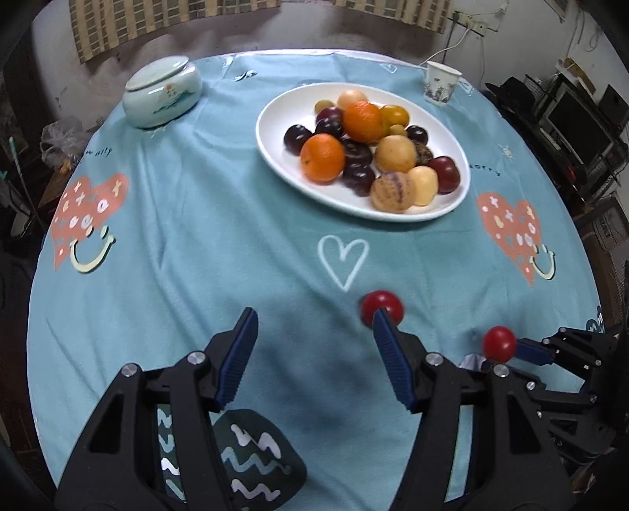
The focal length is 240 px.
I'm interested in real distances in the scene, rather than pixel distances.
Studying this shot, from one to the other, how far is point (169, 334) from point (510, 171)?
1.670 feet

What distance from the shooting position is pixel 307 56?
0.410m

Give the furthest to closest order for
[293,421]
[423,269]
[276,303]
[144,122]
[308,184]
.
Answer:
[144,122] > [308,184] > [423,269] > [276,303] > [293,421]

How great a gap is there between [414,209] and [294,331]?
0.527ft

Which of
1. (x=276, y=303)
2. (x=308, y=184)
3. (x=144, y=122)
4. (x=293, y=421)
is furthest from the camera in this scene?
(x=144, y=122)

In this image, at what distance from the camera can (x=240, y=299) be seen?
0.179m

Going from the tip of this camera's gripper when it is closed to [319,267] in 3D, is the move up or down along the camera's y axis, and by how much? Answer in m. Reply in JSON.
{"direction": "up", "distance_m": 0.020}

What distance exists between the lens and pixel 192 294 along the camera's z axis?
0.175 meters

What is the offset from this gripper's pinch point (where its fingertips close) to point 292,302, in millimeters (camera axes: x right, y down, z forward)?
(-17, 6, 52)

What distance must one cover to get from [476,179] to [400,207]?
0.612 feet

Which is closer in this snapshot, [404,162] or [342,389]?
[342,389]

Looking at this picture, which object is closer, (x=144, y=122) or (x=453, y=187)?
(x=453, y=187)

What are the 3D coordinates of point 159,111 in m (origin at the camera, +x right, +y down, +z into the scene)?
(-0.220, -0.196, 0.247)

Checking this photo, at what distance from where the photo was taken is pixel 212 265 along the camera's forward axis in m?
0.189

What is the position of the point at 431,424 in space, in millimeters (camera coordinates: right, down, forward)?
(32, 48, 47)

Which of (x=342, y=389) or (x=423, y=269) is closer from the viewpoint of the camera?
(x=342, y=389)

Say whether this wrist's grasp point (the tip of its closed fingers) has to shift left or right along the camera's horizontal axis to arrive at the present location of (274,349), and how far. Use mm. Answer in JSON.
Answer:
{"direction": "left", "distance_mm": 29}

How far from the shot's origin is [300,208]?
22.0 cm

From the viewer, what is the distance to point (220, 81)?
0.332m

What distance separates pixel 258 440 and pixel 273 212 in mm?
186

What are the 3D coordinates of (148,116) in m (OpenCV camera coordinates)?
(-0.238, -0.191, 0.246)

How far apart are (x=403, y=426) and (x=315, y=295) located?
0.132m

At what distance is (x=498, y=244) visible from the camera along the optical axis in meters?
0.228

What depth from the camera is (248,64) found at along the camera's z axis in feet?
1.217

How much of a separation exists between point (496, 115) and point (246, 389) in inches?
26.57

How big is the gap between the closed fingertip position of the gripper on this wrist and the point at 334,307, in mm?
56

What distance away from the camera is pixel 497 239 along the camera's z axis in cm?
23.1
